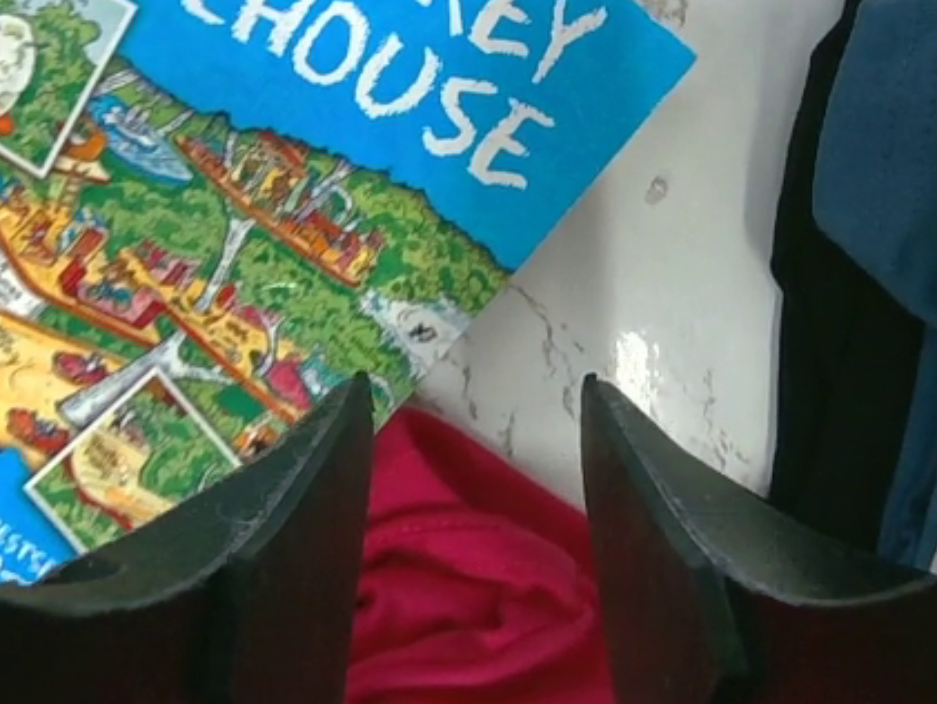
The distance from the fingertips to the red cloth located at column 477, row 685 is two inches.
